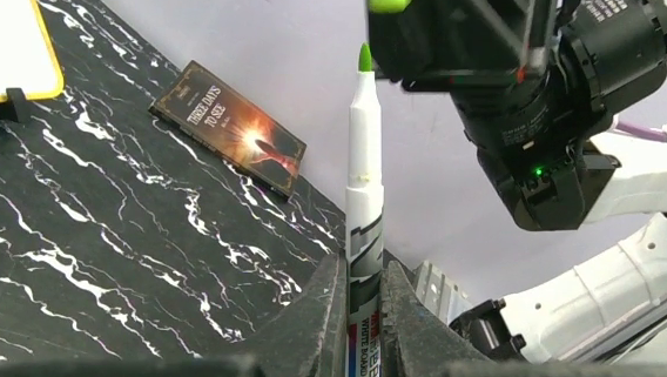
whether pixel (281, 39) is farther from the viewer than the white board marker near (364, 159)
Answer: Yes.
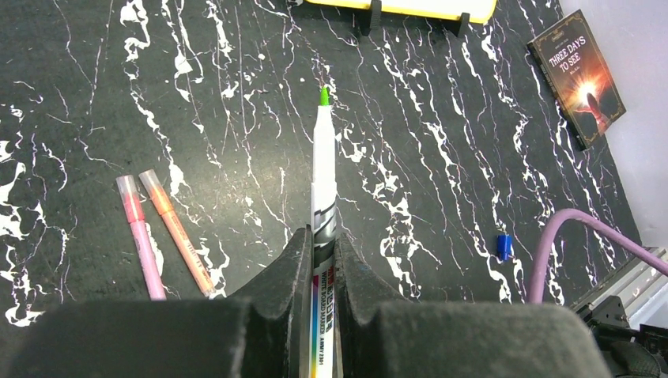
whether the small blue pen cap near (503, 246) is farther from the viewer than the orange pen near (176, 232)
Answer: Yes.
